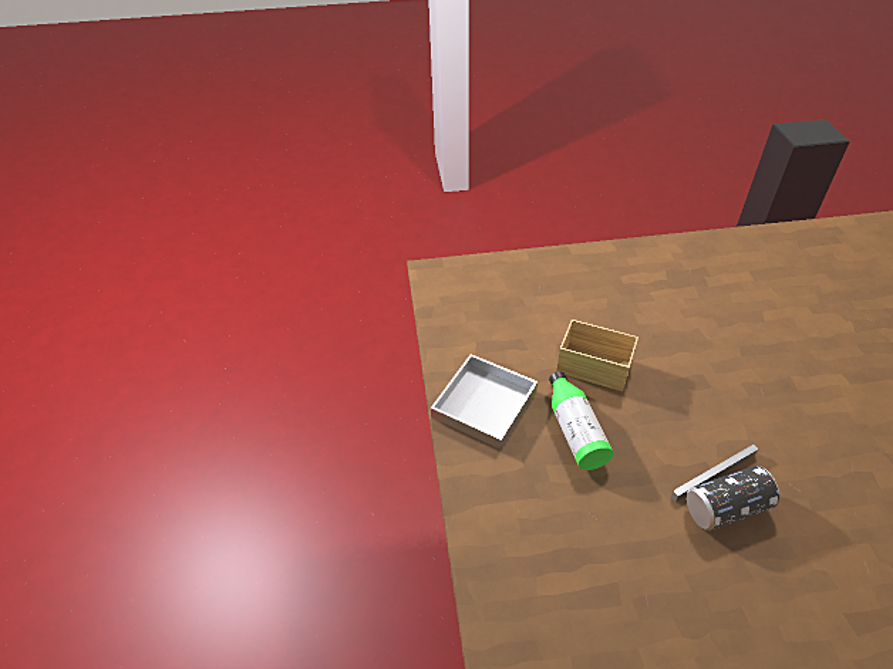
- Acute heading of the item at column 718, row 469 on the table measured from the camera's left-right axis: 29°
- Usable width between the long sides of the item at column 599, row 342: 3 in
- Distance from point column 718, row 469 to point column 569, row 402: 10 in
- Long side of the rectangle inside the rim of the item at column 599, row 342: 5 in
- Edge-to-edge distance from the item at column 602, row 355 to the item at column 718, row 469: 8 in
